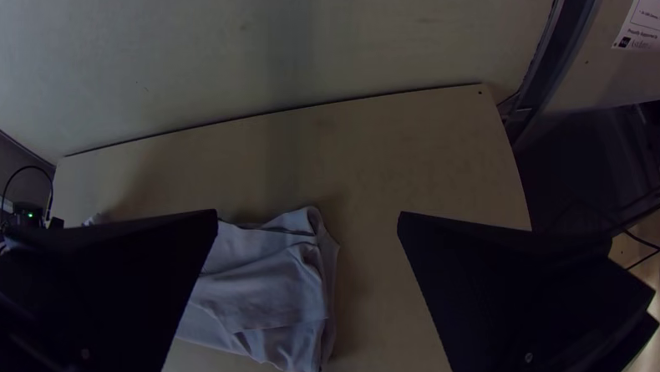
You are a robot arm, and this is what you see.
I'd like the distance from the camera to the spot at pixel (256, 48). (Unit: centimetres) Somewhere near 37.9 centimetres.
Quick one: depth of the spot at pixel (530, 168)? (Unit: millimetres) The depth is 759 millimetres.
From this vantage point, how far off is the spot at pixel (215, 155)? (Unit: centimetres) Looks like 50.4 centimetres.
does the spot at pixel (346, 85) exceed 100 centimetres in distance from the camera nope
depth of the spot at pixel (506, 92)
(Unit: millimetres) Roughly 488 millimetres from the viewpoint.
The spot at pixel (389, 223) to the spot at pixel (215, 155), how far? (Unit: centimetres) It comes to 33.2 centimetres.
